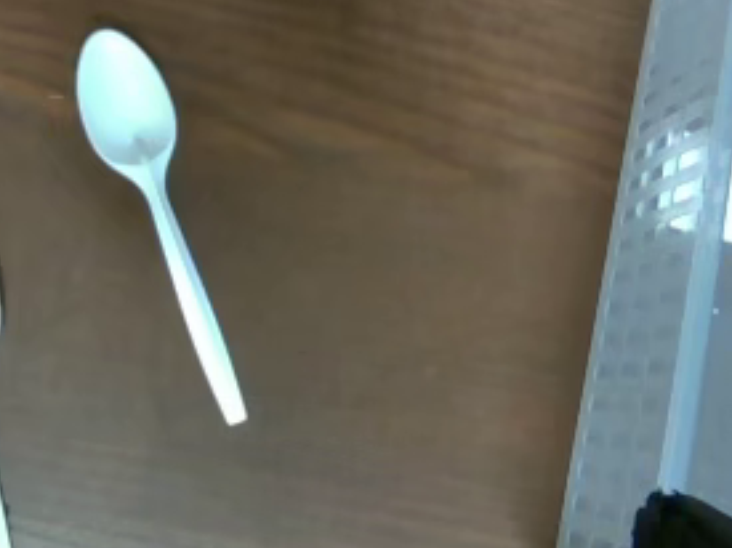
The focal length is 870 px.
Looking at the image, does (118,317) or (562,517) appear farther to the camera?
(562,517)

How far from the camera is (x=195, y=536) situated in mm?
341

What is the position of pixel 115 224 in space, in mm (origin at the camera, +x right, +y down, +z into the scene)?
(-104, -20, 347)

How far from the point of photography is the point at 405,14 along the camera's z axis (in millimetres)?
391

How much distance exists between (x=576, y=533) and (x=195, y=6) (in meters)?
0.270

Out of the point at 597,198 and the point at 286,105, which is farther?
the point at 597,198

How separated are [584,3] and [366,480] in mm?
238

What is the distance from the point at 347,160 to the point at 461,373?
102mm

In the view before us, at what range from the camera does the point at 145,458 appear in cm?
33.9

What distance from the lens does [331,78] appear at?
378 millimetres

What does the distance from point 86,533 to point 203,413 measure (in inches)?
2.57

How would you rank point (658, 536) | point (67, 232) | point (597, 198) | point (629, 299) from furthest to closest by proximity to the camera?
1. point (597, 198)
2. point (629, 299)
3. point (67, 232)
4. point (658, 536)

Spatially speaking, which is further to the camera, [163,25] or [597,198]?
[597,198]

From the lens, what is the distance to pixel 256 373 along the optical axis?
1.165 feet

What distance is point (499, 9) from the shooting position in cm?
40.3

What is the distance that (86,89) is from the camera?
34.2cm

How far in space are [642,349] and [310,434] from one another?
13.2 centimetres

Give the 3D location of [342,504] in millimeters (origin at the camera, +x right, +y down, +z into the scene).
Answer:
(-11, 93, 358)

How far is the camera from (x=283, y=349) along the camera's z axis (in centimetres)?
35.9

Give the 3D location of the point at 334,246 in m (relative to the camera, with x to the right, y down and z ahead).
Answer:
(-0.015, -0.012, 0.370)

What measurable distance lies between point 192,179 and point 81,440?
11.6 cm

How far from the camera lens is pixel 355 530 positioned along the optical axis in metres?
0.358

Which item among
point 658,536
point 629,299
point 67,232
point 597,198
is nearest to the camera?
point 658,536
